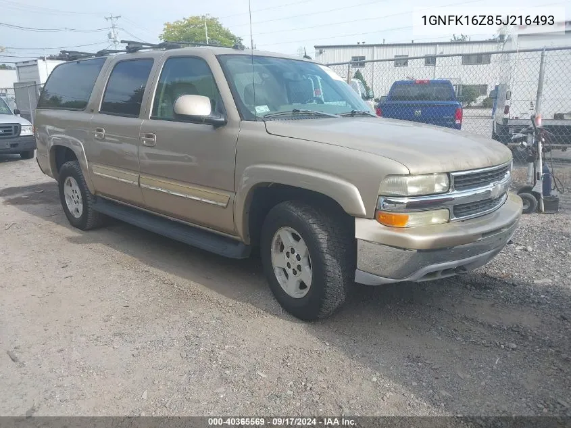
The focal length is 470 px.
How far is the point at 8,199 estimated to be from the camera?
802 cm

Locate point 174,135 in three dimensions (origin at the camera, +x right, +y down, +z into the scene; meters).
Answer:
(-0.97, -0.69, 4.14)

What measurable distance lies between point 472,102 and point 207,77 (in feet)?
92.3

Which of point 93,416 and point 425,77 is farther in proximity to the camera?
point 425,77

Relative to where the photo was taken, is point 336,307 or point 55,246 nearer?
point 336,307

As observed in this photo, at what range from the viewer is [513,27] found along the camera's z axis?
1095 centimetres

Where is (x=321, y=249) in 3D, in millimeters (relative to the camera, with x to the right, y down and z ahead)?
(243, 238, 3135)

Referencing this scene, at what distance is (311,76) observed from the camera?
14.4ft

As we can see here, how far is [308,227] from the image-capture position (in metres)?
3.20

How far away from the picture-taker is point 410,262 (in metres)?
2.84

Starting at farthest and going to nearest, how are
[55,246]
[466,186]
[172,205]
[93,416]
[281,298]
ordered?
[55,246]
[172,205]
[281,298]
[466,186]
[93,416]

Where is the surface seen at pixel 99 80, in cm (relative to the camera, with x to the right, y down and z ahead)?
(-210, -151, 532)

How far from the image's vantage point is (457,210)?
2.98 metres

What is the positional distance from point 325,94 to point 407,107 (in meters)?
6.96

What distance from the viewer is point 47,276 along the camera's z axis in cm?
450

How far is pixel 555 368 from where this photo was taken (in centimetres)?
286

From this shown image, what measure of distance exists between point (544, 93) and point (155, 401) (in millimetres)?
10719

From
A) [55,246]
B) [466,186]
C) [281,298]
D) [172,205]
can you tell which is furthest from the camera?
[55,246]

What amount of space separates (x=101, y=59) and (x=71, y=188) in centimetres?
166

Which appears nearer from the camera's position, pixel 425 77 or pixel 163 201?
pixel 163 201

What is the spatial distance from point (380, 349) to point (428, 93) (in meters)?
10.2

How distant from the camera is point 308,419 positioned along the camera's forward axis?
8.16 ft

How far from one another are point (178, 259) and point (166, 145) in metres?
1.27
